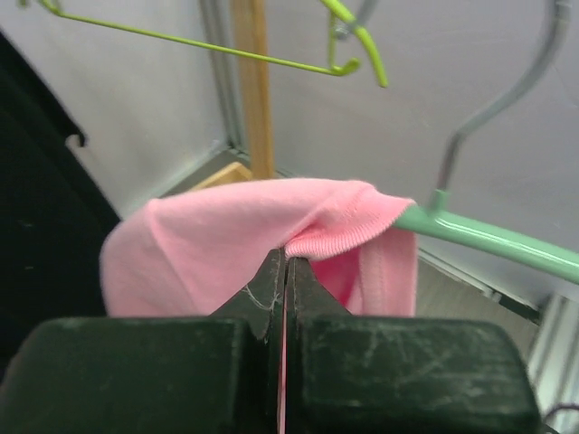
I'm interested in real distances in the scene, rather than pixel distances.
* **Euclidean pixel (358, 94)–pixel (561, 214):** 344 mm
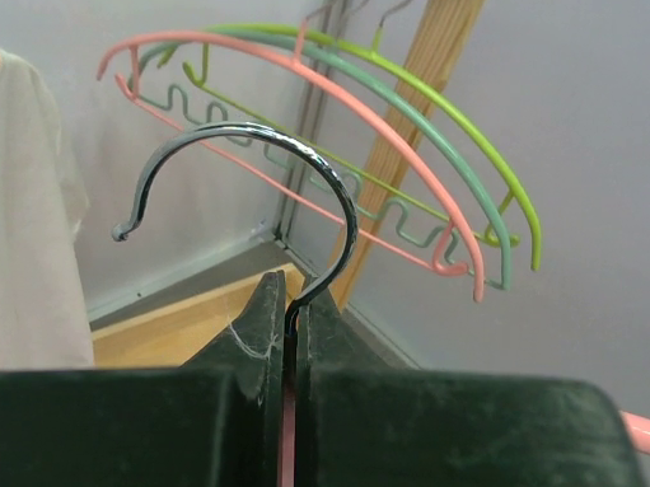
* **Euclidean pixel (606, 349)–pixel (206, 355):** 676 mm
